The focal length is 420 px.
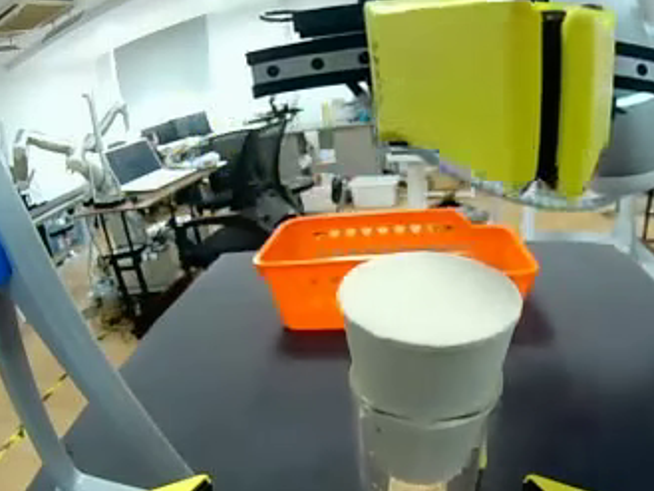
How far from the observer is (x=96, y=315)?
248.2 centimetres

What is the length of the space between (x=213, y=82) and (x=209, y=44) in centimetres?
55.6

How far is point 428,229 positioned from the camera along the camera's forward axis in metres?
0.528

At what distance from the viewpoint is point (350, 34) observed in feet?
0.420

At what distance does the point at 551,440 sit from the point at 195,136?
19.213ft

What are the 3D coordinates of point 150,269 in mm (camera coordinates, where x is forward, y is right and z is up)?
(2369, -1055, -106)

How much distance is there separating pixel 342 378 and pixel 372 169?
3.568 metres

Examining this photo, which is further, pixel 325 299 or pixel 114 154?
pixel 114 154

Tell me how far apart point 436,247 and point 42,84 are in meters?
5.826

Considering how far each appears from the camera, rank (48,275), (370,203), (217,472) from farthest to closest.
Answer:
(370,203) > (217,472) > (48,275)

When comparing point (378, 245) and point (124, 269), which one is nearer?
point (378, 245)

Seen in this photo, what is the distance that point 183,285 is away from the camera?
8.249 ft

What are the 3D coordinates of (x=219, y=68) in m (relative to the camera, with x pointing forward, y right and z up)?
(5.237, -1.454, 2.431)

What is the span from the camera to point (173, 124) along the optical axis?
549.8 centimetres

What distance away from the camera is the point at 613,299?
436 millimetres

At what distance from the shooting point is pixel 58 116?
15.157 ft

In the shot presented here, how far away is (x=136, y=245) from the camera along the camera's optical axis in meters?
2.502
